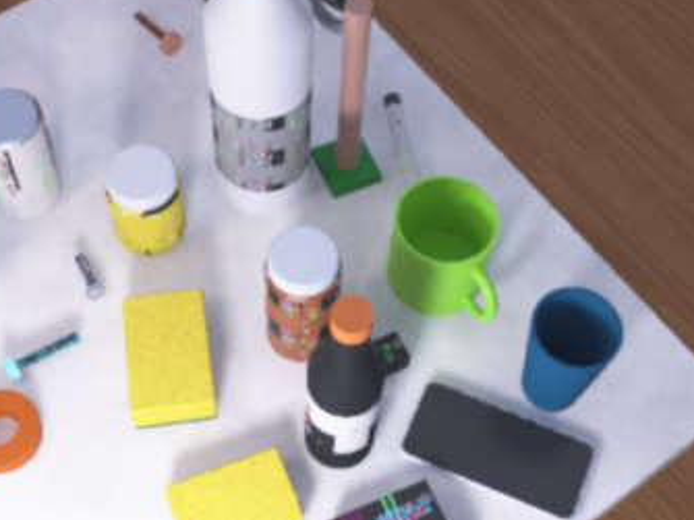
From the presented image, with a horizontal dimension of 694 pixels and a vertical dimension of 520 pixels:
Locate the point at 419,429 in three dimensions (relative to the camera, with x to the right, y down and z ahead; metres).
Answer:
(0.061, 0.144, 1.041)

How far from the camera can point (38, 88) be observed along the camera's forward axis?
1208 mm

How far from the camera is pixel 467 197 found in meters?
1.08

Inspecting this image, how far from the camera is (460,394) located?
1058mm

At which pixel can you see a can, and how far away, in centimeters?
[15, 152], 103.6 centimeters

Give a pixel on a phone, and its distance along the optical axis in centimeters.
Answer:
[498, 452], 103.4 centimeters

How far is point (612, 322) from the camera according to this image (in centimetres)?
99.2

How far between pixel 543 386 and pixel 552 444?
58mm

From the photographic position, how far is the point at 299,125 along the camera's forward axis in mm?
1047

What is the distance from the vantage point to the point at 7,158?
40.96 inches

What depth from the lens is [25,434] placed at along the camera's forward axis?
101.2 cm

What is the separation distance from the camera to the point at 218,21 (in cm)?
94.1

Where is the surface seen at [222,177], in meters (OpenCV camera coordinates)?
(-0.115, -0.077, 1.123)

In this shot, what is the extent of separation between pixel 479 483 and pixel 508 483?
0.080 ft
